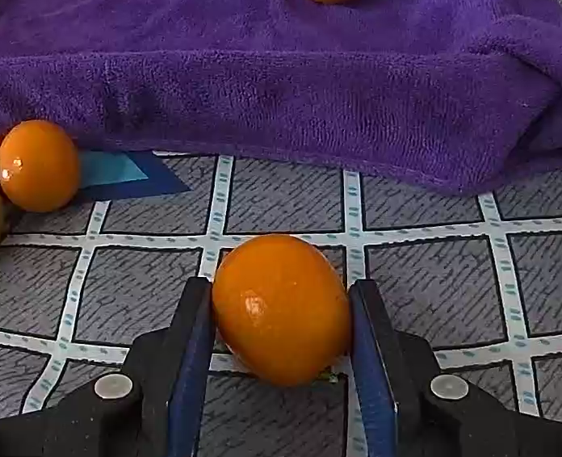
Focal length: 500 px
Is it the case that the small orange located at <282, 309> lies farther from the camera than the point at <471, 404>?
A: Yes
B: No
A
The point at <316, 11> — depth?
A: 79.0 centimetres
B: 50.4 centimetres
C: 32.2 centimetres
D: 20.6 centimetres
D
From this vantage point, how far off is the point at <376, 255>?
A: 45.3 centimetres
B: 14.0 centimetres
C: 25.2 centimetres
B
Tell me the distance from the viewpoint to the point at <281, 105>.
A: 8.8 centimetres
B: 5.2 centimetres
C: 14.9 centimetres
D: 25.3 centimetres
C
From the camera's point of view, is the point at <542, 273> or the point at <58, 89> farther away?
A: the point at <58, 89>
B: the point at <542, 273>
A
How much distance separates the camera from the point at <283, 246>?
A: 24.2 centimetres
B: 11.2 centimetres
B
